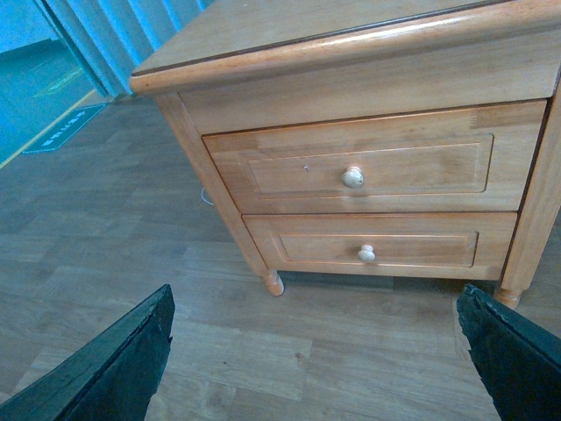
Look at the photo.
What's the span of the drawer at <454, 160> along its longest direction?
=> 369 mm
Where along the depth axis is the wooden nightstand, counting from the camera?
=> 389 mm
depth of the pale round knob at <351, 179>
=> 415 mm
